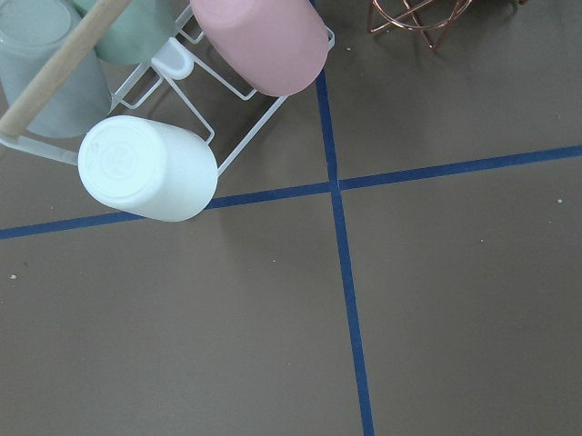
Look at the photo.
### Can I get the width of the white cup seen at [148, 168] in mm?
Just about 60 mm.

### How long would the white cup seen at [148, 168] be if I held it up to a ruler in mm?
It comes to about 98 mm.

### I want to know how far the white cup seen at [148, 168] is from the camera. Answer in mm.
Around 254 mm.

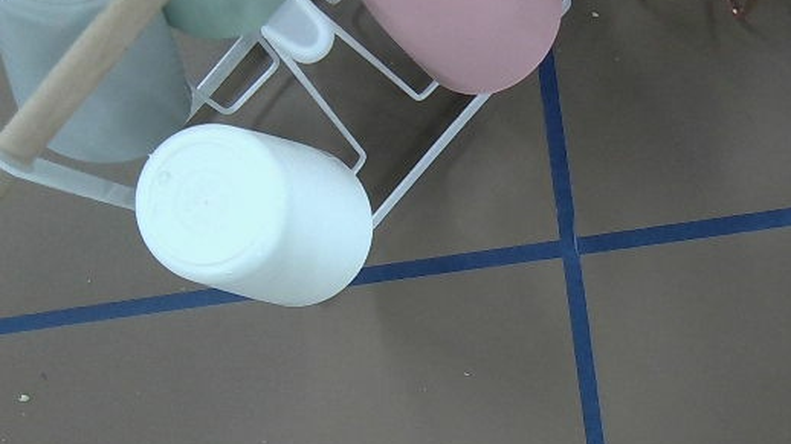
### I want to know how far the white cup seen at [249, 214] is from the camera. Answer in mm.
Around 250 mm.

